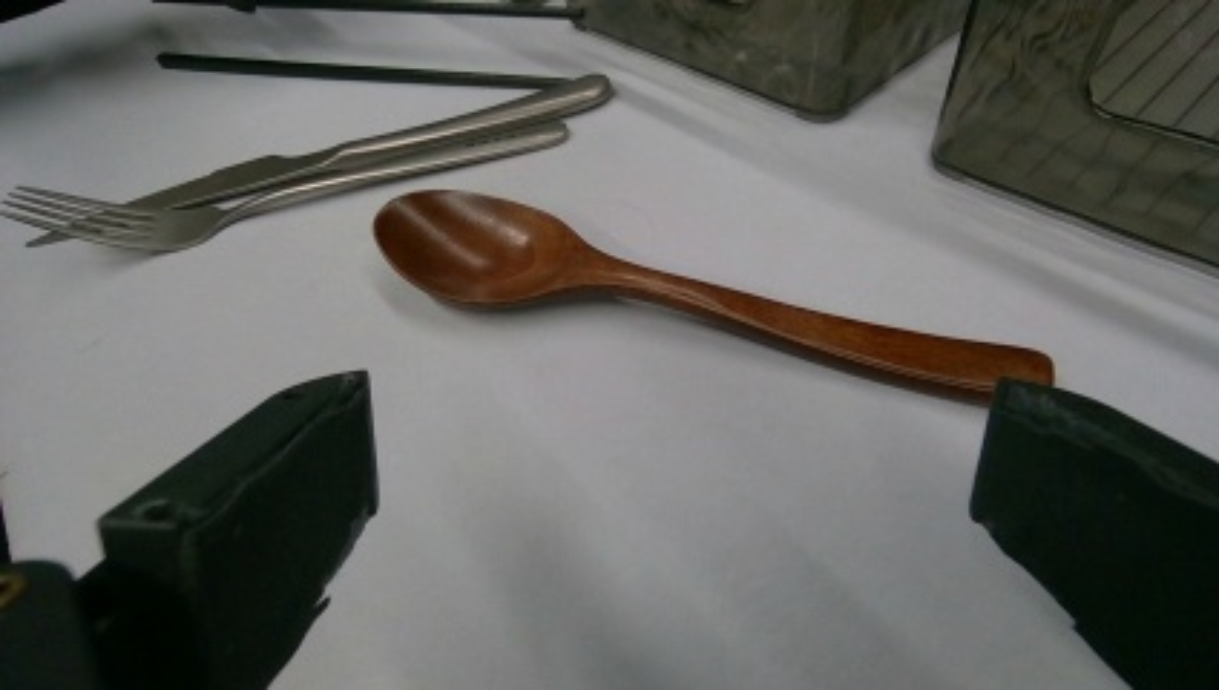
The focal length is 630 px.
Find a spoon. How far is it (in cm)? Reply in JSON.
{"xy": [481, 251], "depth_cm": 17.9}
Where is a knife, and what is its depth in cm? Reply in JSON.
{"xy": [585, 93], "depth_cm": 23.9}
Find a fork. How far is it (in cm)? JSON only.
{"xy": [125, 225], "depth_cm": 22.9}
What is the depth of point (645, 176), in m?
0.208
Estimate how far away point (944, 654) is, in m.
0.108
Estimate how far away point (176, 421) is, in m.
0.171
